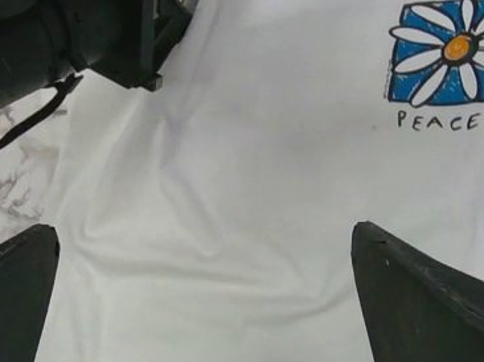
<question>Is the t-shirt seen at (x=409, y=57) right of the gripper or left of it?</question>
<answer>Right.</answer>
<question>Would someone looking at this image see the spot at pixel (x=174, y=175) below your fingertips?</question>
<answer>No.</answer>
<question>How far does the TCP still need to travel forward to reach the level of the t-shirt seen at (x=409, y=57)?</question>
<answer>18.6 centimetres.</answer>
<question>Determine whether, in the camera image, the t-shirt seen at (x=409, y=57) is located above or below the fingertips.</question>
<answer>Above.</answer>
